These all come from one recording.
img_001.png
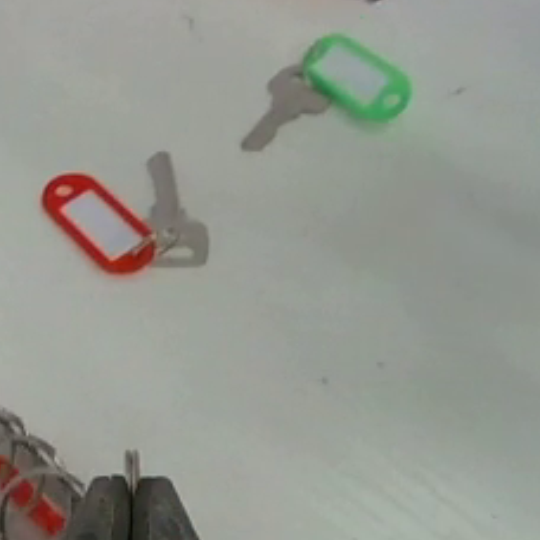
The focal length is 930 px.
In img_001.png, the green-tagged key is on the right.
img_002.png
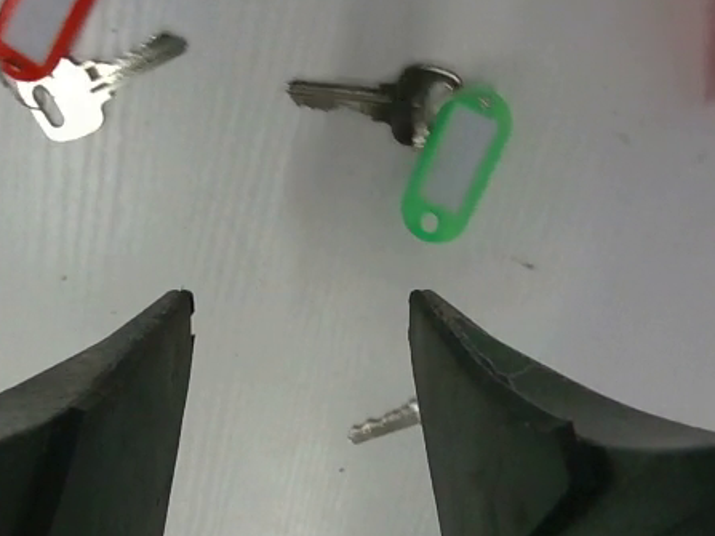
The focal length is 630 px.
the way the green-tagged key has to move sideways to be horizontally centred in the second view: left.
